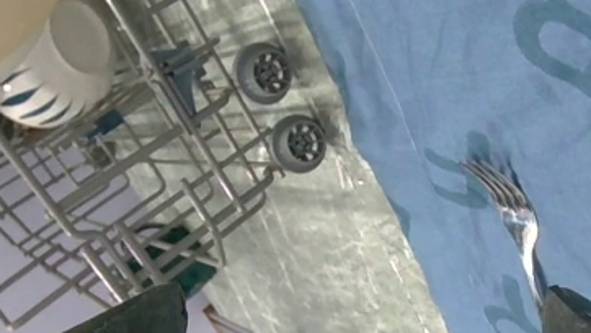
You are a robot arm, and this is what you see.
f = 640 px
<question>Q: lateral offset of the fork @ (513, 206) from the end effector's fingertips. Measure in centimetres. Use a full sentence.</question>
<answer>The arm's lateral step to align the jaws with the fork @ (513, 206) is 6.7 cm right.</answer>
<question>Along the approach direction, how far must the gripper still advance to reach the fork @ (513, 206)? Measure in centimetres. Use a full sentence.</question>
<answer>Measured along the approach axis, the fingertips are short of the fork @ (513, 206) by 12.4 cm.</answer>
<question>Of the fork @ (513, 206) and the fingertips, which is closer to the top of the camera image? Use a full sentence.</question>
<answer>The fork @ (513, 206) is closer to the top edge than the fingertips.</answer>
